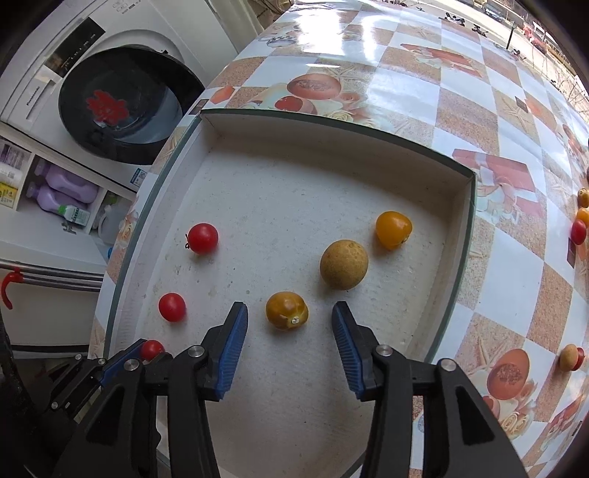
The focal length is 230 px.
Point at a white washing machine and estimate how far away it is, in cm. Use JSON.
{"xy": [133, 97], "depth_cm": 49.8}
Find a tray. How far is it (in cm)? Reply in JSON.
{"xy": [285, 185], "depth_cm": 15.4}
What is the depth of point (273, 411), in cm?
12.5
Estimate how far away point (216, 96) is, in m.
0.204
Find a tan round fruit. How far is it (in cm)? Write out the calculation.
Position in the image: (344, 261)
Opposite edges: (332, 288), (355, 241)
Span in the image = √((355 − 332)² + (288 − 241)²) = 52 px
Physical span ≈ 2.7 cm
Depth = focal length × physical span ÷ span in the image = 230 × 2.7 ÷ 52 = 11.9 cm
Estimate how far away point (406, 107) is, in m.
0.144
